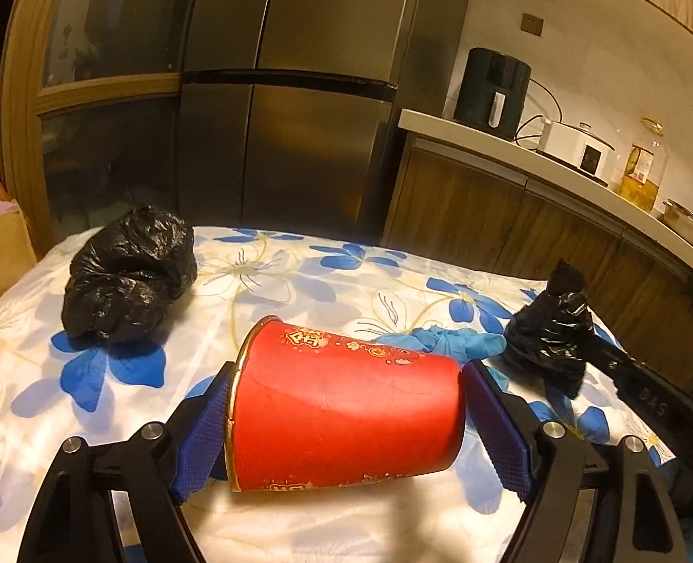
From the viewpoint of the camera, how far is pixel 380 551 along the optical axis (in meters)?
0.101

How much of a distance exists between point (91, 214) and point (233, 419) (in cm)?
109.9

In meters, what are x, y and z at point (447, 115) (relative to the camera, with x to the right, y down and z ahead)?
(0.397, -0.662, 1.090)

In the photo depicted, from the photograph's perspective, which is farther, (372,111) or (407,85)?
(407,85)

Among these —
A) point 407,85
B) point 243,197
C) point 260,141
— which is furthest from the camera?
point 243,197

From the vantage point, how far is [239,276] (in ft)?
0.847

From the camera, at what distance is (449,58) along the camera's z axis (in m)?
0.894

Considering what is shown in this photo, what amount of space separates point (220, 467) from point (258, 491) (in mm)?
20

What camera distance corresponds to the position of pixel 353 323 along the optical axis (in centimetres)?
23.3

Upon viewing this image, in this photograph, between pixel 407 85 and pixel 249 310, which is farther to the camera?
pixel 407 85

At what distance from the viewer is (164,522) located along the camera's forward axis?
4.0cm

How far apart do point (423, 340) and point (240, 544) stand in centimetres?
15.5

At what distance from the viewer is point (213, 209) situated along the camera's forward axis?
3.030 feet

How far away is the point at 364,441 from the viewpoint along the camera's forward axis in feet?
0.311

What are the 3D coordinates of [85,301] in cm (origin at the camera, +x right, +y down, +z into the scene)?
(-15.6, 1.2, 14.3)

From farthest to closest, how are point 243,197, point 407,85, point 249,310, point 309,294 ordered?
point 243,197
point 407,85
point 309,294
point 249,310

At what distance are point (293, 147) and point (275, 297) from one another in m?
0.591

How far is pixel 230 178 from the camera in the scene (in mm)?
843

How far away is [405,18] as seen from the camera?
0.493m

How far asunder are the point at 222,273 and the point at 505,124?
0.971 meters

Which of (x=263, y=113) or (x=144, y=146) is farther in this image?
(x=144, y=146)

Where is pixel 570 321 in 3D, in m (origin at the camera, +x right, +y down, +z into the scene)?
(0.149, 0.026, 0.172)

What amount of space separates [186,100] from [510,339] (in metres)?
1.066
